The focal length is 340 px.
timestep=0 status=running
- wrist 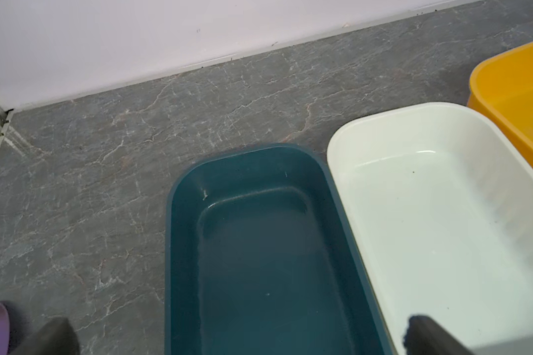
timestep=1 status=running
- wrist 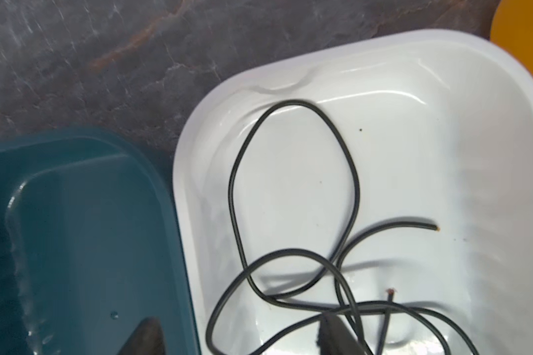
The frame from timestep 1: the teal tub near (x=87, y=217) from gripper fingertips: 178mm
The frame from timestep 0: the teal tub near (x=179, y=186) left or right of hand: Left
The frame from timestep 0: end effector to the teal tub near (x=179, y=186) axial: 239mm
